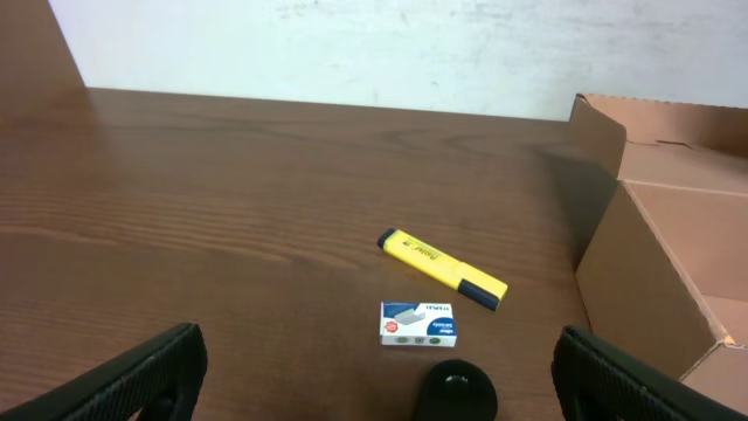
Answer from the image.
**how much do we shift the wrist sideways to center the fingers on the yellow highlighter located at (463, 278)**
70 millimetres right

**How far is it, along the gripper's heading, from the fingertips to the yellow highlighter located at (463, 278)?**
approximately 180 millimetres

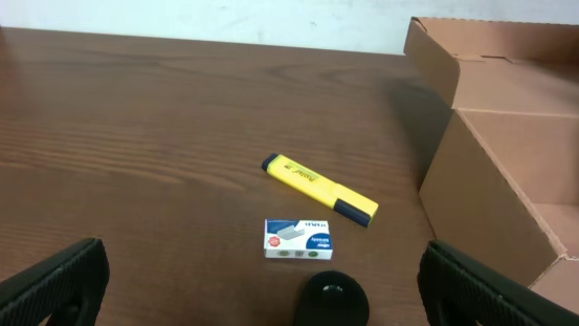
**how much do we shift the wrist sideways to center the fingers on the yellow highlighter located at (338, 198)**
70 millimetres right

**How far is it, along the gripper's heading, from the fingertips to the yellow highlighter located at (338, 198)?**
approximately 180 millimetres

